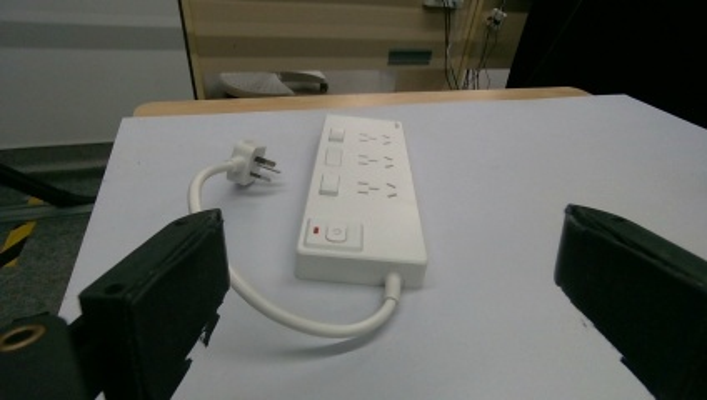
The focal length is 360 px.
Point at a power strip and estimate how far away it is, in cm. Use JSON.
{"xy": [362, 240], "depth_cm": 24.0}
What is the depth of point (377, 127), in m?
0.383
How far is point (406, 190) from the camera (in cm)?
29.4
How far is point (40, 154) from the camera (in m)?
1.313
